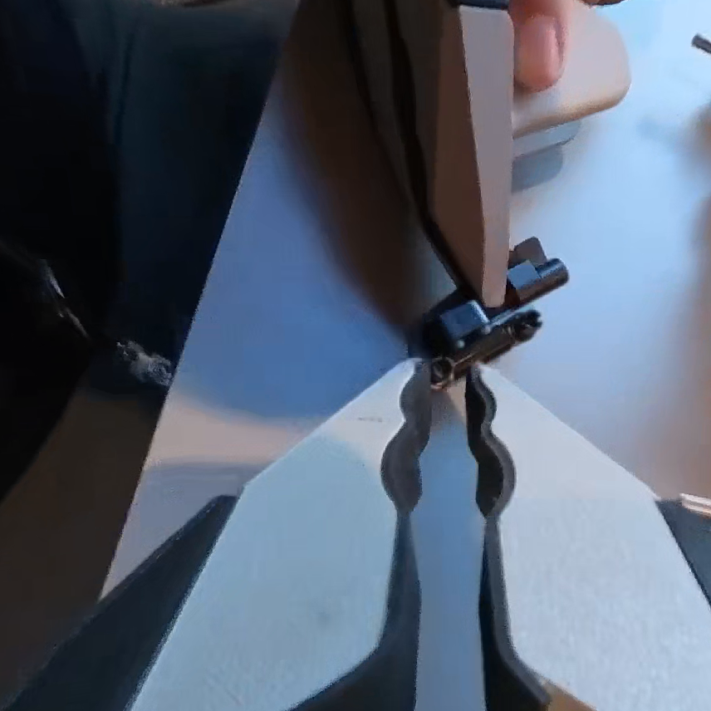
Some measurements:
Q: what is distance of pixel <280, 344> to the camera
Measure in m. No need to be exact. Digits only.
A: 0.18
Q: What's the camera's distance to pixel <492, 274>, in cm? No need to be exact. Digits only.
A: 17
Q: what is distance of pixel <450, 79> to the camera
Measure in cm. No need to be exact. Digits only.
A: 16
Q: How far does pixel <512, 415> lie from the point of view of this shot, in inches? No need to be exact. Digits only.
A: 4
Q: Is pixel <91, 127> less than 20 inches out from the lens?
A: Yes
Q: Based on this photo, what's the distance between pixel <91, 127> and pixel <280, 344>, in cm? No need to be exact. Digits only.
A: 16
